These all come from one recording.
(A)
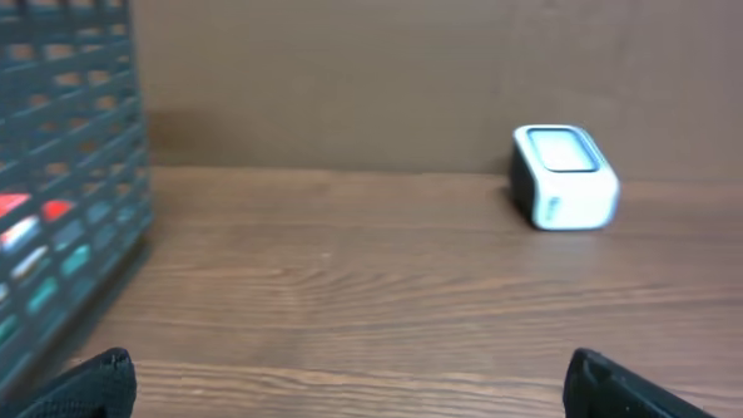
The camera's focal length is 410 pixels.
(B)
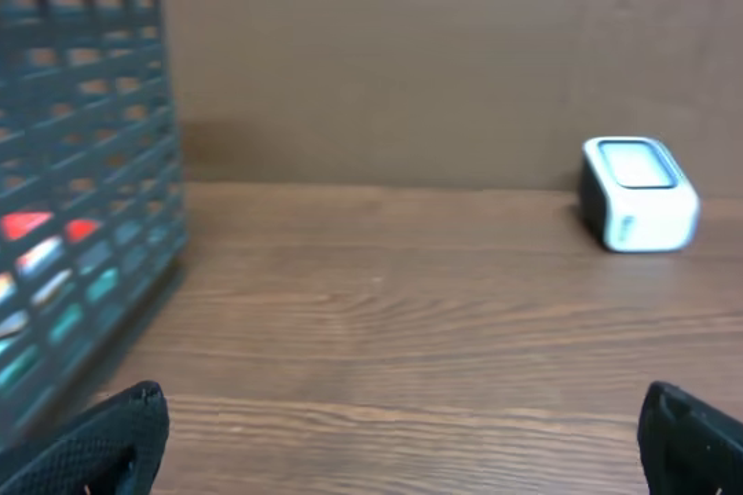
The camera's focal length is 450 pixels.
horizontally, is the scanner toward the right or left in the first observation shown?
right
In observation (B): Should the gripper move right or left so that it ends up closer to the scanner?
right
